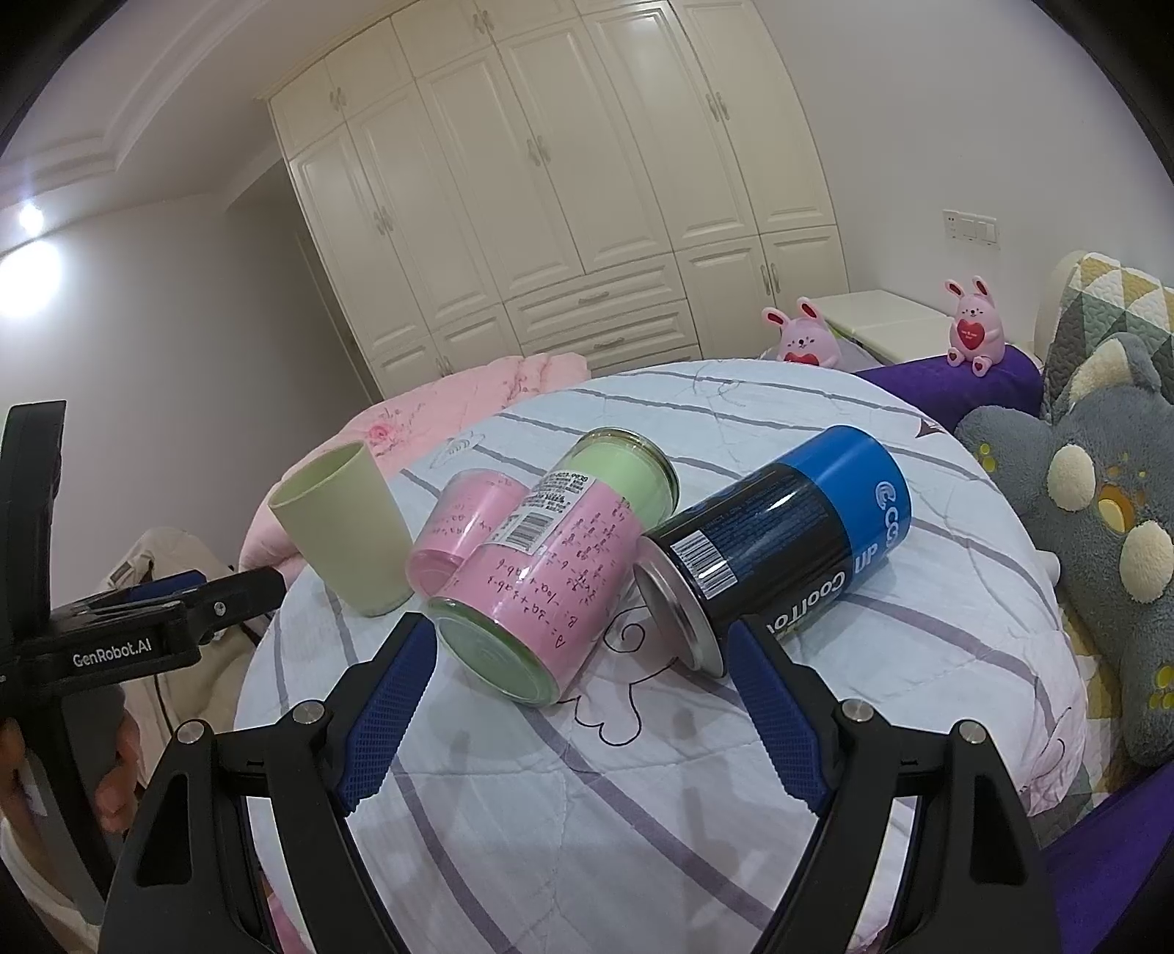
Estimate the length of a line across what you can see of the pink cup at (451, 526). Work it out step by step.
Physical size ≈ 8.0 cm
Endpoints: (406, 576), (501, 473)
Size in the image = √((501 - 406)² + (576 - 473)²) = 140 px
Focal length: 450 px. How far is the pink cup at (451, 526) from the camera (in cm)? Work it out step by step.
Depth = focal length × physical size / size in the image = 450 × 8.0 / 140 = 25.7 cm
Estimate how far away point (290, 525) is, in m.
0.238
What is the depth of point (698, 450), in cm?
31.9
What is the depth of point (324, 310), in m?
2.977
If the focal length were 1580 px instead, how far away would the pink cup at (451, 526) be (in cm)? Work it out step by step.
Depth = focal length × physical size / size in the image = 1580 × 8.0 / 140 = 90.3 cm
